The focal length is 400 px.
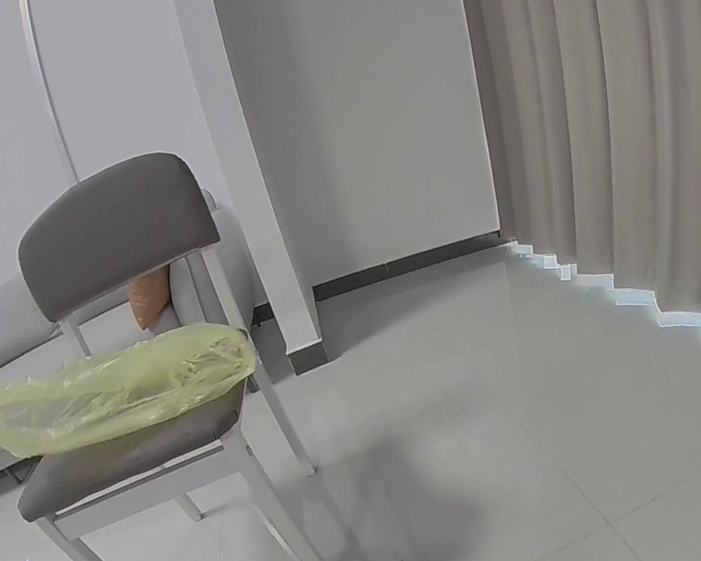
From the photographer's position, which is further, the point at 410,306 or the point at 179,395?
the point at 410,306

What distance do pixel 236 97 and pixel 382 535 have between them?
1281 mm

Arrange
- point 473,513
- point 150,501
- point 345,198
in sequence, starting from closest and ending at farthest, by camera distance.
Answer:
point 150,501 → point 473,513 → point 345,198

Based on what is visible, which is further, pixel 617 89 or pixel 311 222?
pixel 311 222

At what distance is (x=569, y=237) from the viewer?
5.230ft

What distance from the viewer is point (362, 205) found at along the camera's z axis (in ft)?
6.946

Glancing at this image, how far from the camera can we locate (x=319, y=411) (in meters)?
1.224

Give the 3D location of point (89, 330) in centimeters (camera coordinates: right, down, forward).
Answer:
(-107.1, 14.6, 155.7)

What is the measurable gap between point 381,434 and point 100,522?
0.705m

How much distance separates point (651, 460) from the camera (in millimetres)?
622

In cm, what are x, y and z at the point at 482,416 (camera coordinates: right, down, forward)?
(33.3, 34.0, 95.0)

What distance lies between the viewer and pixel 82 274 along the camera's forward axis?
74.1cm

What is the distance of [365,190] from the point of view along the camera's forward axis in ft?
6.904

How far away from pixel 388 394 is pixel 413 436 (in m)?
0.227

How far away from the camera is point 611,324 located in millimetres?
1173

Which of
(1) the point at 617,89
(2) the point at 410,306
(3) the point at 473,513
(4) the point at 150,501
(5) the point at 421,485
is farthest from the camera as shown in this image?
(2) the point at 410,306

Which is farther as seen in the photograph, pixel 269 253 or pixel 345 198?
pixel 345 198

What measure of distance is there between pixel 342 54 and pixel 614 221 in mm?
1458

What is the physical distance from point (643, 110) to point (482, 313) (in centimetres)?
91.4

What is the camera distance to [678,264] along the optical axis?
1016 mm

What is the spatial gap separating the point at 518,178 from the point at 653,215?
0.841 meters

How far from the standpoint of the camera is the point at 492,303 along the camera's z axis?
1588 mm

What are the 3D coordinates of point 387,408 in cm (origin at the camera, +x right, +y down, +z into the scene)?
(9.9, 36.3, 112.4)
